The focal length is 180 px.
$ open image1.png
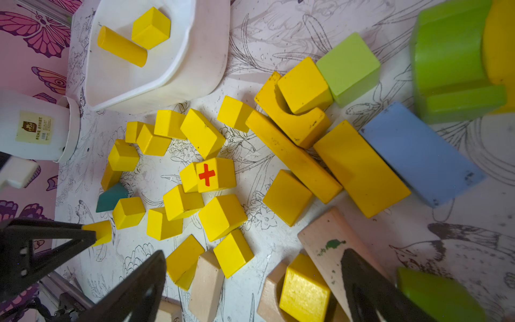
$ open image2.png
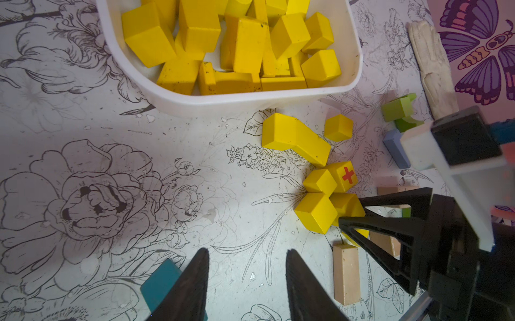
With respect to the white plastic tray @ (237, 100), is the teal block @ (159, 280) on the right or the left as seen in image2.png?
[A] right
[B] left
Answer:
B
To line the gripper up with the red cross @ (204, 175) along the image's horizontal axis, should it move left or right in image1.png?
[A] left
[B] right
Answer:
A
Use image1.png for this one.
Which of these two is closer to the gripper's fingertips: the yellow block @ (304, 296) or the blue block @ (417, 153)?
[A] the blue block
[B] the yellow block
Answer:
B
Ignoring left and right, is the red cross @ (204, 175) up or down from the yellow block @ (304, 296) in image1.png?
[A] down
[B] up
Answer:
B
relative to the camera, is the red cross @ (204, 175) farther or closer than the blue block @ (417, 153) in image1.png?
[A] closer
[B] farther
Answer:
B
